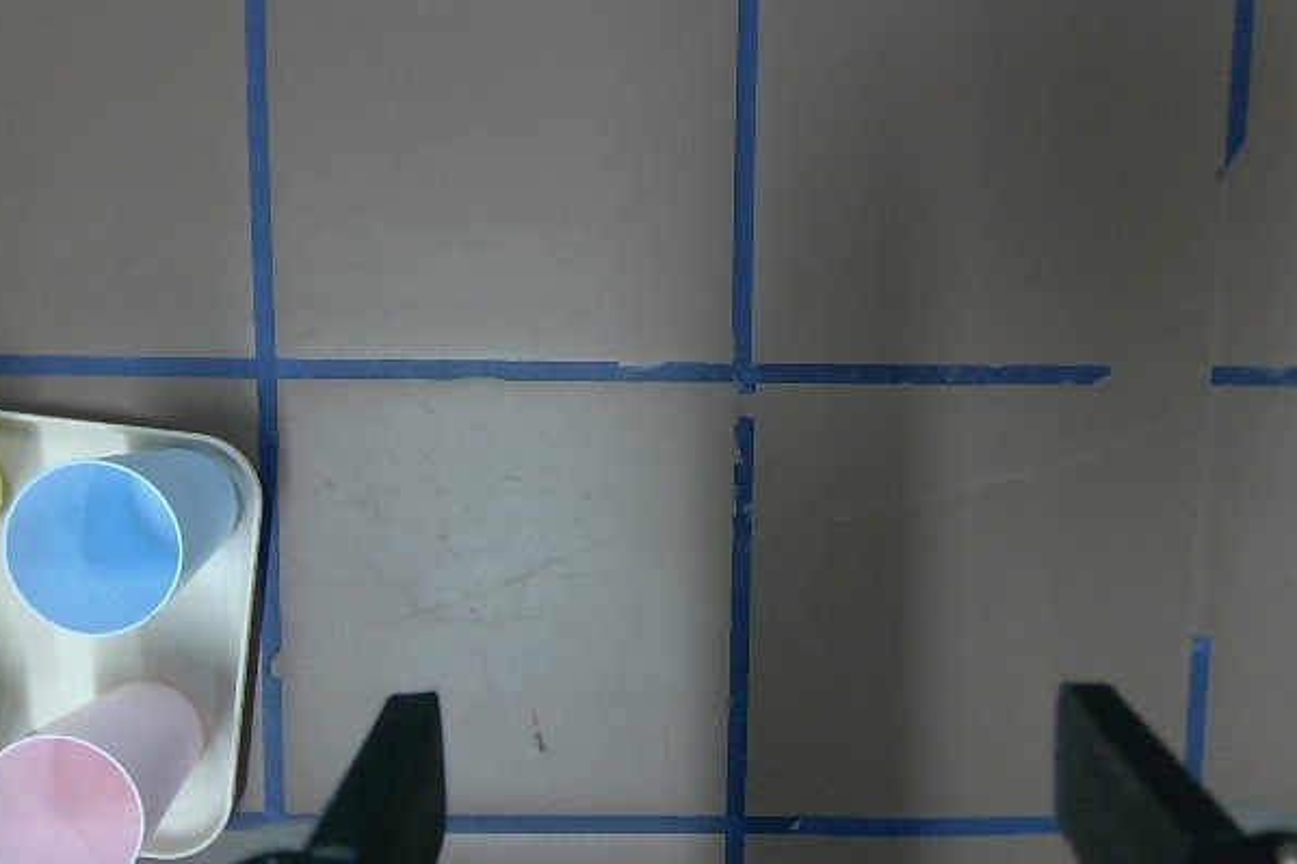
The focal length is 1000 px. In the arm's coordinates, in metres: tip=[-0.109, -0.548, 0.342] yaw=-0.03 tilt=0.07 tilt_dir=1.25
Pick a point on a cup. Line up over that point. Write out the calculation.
Cup: at (105, 540)
Spot straight below the gripper: (683, 431)
Error right in the picture ≈ -0.275 m
Error up in the picture ≈ -0.042 m
Picture right, in the arm's axes = (cos(yaw), sin(yaw)) = (cos(-0.03), sin(-0.03)) = (1.000, -0.030)
Picture up, in the arm's axes = (-sin(yaw), cos(yaw)) = (0.030, 1.000)
Move = error right × picture right + error up × picture up = -0.275 × (1.000, -0.030) + (-0.042) × (0.030, 1.000) = (-0.276, -0.034) m
Target = tip + move = (-0.109, -0.548) + (-0.276, -0.034) = (-0.385, -0.582) m
Distance to move = √((-0.276)² + (-0.034)²) = 0.278 m
Lined up before moving (within 0.02 m)? 0.278 ≥ 0.02, so no
